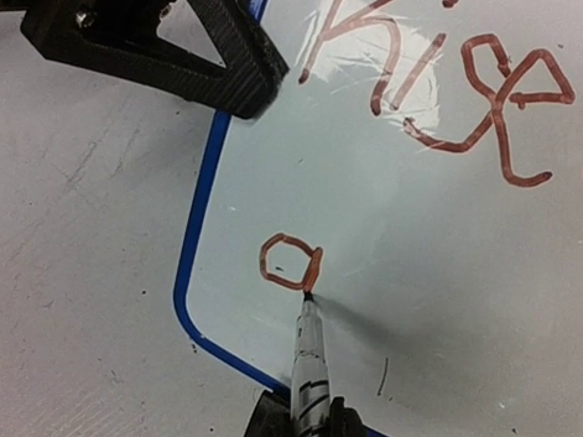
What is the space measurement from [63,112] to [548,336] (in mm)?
325

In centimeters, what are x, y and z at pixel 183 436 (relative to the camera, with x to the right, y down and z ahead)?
(-4.9, 9.7, 17.1)

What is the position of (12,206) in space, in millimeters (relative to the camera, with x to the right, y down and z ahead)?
(-178, -7, 234)

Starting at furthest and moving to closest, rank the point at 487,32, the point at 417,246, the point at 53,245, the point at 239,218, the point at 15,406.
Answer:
the point at 53,245
the point at 15,406
the point at 239,218
the point at 417,246
the point at 487,32

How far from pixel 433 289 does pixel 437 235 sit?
0.056ft

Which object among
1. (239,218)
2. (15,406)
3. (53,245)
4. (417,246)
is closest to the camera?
(417,246)

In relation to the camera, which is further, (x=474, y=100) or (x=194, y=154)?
(x=194, y=154)

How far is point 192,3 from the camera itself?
112 mm

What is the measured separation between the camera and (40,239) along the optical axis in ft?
0.730

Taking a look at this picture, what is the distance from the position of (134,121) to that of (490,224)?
0.245 m

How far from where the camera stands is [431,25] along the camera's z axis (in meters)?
0.105

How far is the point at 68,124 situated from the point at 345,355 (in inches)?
9.91

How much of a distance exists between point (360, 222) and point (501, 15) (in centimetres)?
7.3

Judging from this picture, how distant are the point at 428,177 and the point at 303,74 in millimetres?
47

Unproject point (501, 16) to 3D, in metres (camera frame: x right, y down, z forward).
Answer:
(0.056, -0.055, 0.097)

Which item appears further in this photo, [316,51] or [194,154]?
[194,154]

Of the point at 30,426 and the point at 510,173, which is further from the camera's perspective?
the point at 30,426

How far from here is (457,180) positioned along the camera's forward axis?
0.113 metres

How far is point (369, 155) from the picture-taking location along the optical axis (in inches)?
4.78

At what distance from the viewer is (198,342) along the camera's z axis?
0.169 meters

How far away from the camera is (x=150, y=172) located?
254 millimetres

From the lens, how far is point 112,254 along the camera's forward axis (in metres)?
0.221

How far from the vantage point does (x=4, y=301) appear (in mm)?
199
